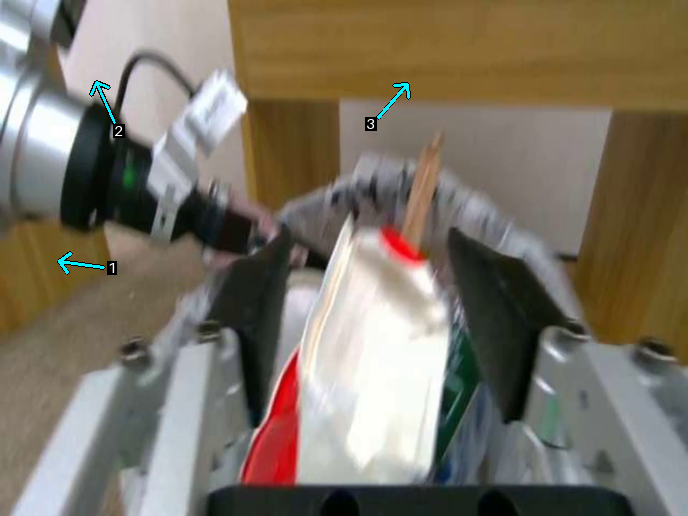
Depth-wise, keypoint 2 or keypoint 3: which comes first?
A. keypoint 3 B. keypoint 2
A. keypoint 3
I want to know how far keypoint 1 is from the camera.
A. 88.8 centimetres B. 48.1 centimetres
A. 88.8 centimetres
